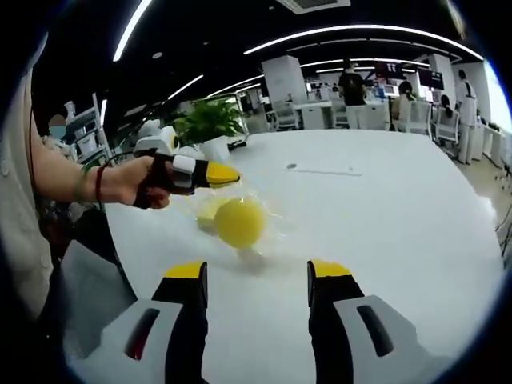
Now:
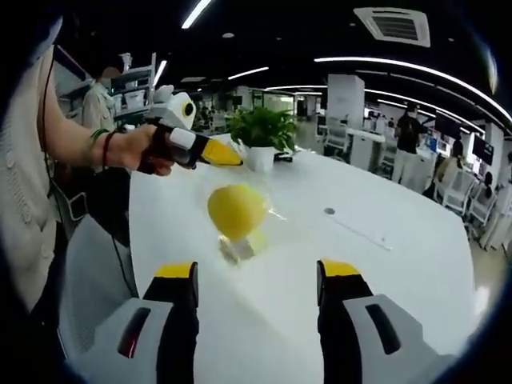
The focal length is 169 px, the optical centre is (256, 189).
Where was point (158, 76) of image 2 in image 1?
[102, 116]
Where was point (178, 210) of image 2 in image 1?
[154, 217]
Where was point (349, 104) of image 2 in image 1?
[288, 83]
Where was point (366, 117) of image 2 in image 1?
[310, 91]
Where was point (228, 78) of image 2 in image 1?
[168, 98]
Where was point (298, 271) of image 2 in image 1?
[278, 218]
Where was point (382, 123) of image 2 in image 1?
[325, 91]
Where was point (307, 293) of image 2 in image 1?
[295, 232]
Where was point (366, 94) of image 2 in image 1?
[302, 69]
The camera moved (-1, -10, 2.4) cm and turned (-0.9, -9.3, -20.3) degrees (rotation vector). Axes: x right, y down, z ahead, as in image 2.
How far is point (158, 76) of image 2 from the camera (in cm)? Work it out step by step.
In image 1: (102, 116)
Lens distortion: too large to triangulate
Depth by eye: about 356.5 cm
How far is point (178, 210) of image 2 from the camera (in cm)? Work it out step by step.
In image 1: (154, 217)
Lens distortion: too large to triangulate
Depth by eye: about 55.2 cm
